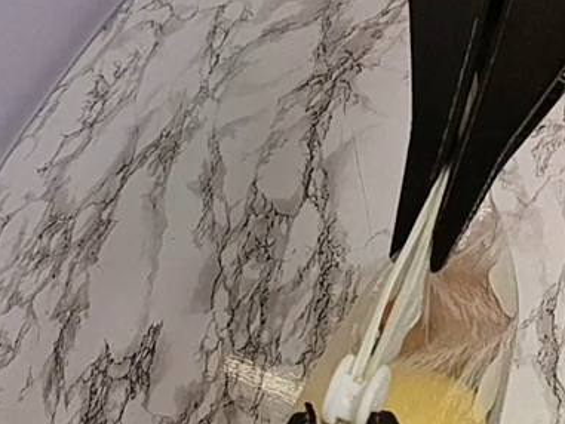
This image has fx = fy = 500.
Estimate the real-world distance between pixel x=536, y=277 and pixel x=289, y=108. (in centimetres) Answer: 27.8cm.
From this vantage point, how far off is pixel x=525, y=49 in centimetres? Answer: 8.6cm.
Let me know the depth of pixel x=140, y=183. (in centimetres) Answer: 48.9cm.
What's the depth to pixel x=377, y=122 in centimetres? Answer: 45.1cm.
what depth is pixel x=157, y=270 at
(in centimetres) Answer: 43.4cm.
